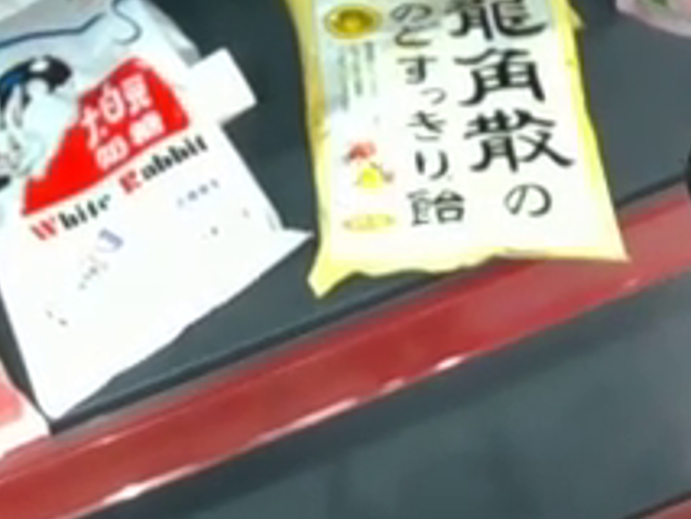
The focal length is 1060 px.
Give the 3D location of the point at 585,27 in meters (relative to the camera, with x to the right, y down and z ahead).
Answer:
(0.118, -0.117, 0.551)

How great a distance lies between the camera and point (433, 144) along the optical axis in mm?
487

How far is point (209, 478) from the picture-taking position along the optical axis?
0.85 metres

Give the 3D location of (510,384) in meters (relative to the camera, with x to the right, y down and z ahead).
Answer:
(0.127, 0.098, 0.878)

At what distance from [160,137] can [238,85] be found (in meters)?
0.05

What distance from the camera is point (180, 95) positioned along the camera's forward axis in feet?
1.60

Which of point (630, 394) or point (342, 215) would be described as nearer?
point (342, 215)

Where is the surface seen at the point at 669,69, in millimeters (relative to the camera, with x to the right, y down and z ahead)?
(154, -92, 538)

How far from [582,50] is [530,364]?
39.4 centimetres

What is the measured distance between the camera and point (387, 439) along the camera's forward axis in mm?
858

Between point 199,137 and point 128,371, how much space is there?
11.0cm

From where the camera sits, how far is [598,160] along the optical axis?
1.597ft

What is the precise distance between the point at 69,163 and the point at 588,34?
265mm

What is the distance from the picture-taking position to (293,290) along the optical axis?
18.77 inches

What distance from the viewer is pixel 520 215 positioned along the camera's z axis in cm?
47.0

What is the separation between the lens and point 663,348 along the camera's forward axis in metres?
0.89

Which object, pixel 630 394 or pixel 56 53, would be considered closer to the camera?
pixel 56 53

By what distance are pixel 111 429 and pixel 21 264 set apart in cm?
8.4

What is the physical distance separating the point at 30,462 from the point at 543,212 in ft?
0.80

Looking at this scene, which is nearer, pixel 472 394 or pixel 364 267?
pixel 364 267

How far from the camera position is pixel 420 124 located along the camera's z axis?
492mm
